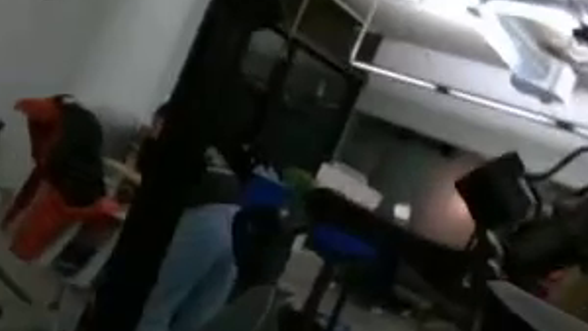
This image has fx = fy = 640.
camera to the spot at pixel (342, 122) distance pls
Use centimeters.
About 580.4 centimeters.

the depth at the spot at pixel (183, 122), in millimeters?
Depth: 534 millimeters.

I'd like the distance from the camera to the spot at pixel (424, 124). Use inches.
Looks like 210.9 inches.

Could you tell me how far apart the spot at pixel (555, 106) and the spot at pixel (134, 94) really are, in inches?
Straight line: 119.4 inches.

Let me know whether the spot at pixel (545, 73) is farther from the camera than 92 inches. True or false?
True.

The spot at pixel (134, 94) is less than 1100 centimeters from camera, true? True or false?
True.

